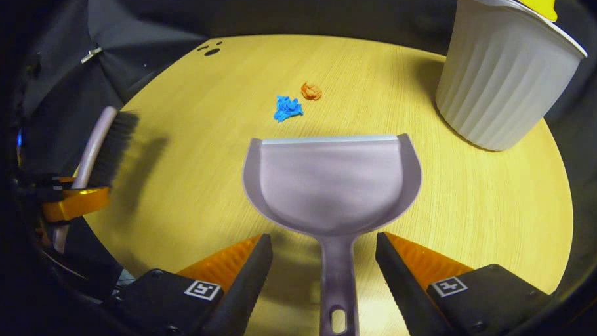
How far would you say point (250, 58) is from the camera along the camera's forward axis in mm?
457

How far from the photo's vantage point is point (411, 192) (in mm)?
204

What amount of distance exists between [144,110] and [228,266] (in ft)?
1.675

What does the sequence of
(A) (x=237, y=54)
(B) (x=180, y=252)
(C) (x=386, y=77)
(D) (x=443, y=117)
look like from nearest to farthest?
(B) (x=180, y=252), (D) (x=443, y=117), (C) (x=386, y=77), (A) (x=237, y=54)

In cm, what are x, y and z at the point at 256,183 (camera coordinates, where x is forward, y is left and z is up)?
(24.7, 5.0, -2.1)

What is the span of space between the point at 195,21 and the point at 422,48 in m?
0.761

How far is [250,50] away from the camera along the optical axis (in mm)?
486

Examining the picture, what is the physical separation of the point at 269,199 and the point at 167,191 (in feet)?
0.557

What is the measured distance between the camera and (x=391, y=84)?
1.125 ft

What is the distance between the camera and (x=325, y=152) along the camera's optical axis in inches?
10.38

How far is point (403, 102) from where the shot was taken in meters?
0.314

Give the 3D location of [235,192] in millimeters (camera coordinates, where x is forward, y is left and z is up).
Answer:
(265, 82, -37)

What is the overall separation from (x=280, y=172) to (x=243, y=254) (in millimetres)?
149

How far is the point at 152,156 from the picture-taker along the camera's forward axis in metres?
0.319

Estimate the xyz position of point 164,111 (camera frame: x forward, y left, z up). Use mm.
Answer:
(383, 301, 130)

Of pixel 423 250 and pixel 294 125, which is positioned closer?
pixel 423 250

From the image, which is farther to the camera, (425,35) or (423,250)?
(425,35)

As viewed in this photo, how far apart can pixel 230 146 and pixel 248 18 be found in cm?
51.7

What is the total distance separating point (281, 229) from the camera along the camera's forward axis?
23.3 cm

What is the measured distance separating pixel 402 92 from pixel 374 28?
26.9cm

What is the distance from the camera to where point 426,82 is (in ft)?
1.115

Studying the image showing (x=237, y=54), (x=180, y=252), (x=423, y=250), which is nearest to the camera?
(x=423, y=250)
